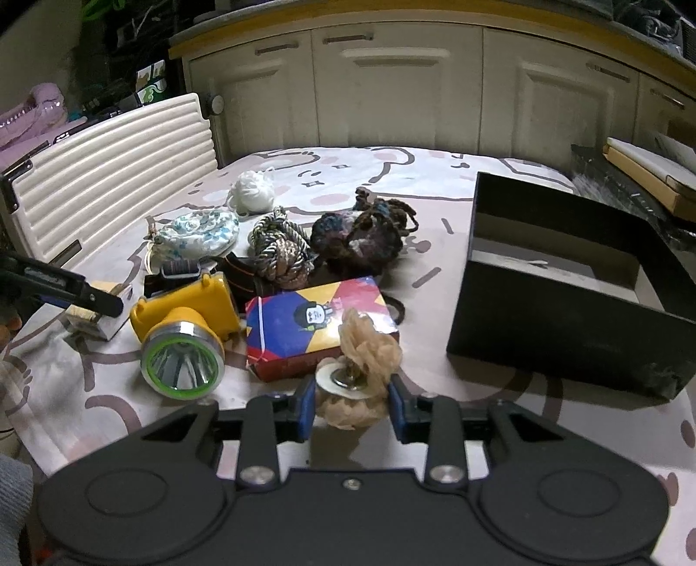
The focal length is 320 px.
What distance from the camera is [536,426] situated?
0.232ft

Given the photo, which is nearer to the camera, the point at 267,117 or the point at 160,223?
the point at 160,223

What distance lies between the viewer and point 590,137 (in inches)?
18.49

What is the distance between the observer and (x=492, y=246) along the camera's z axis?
29.8 centimetres

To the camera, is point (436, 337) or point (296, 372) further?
point (436, 337)

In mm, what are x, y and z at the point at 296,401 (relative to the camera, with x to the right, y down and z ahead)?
(-19, 32, 100)

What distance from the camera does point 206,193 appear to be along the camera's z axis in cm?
50.5

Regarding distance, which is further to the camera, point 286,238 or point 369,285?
point 286,238

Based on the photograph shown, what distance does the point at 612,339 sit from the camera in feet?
0.478

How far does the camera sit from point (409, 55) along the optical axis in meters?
0.498

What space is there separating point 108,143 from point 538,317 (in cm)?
62.4

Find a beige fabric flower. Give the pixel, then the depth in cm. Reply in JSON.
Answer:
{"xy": [368, 348], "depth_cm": 12.9}

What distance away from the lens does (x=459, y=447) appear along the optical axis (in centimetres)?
6.4

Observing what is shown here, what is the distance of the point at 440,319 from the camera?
22.6 centimetres

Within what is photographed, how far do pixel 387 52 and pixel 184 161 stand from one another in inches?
18.66

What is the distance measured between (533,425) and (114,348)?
0.290 m

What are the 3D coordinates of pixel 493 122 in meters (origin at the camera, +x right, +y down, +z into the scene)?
(0.279, -0.359, 0.537)

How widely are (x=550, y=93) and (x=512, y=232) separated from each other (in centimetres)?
43.5
